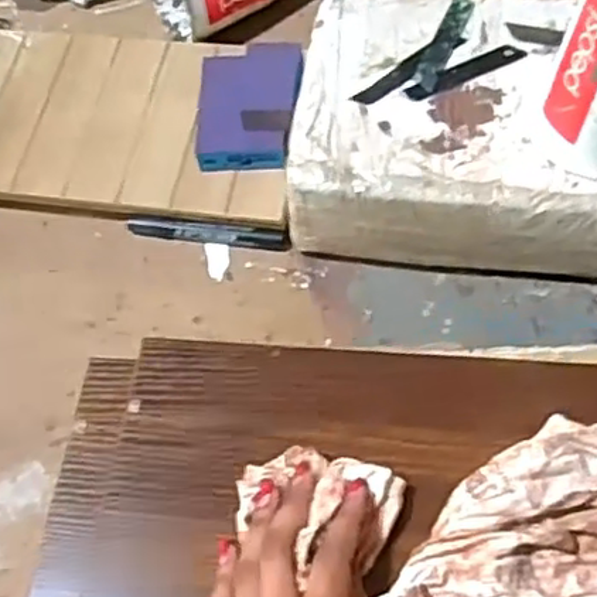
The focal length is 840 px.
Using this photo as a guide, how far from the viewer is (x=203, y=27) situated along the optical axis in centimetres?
76.5

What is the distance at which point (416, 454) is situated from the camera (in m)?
0.53

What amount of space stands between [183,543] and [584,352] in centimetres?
32.7

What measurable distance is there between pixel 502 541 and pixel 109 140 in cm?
46.0

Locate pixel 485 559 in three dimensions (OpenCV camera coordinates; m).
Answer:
(0.102, 0.142, 0.472)

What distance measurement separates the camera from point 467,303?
26.05 inches

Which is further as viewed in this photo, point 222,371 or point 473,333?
point 473,333

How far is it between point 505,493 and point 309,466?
114mm

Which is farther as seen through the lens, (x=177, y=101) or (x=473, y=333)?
(x=177, y=101)

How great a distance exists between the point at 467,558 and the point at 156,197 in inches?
14.86

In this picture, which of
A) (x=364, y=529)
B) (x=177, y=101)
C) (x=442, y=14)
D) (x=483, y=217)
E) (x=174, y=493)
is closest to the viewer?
(x=364, y=529)

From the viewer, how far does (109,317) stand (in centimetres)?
67.4

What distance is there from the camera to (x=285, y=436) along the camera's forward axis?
55.4 centimetres

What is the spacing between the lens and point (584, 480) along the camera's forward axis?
0.49 metres

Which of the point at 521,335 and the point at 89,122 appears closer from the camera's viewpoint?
the point at 521,335

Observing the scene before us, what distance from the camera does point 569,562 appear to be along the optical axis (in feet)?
1.58

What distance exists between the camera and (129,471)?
54.1cm

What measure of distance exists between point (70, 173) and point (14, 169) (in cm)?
4.9

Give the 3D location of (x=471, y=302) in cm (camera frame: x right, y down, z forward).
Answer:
(13.5, 0.2, 66.3)

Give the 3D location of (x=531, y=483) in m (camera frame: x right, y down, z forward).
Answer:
(0.133, 0.105, 0.492)

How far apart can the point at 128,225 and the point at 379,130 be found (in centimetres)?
23.3

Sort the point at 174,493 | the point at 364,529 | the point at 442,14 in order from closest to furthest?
the point at 364,529, the point at 174,493, the point at 442,14

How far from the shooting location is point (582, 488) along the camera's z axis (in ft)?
1.61
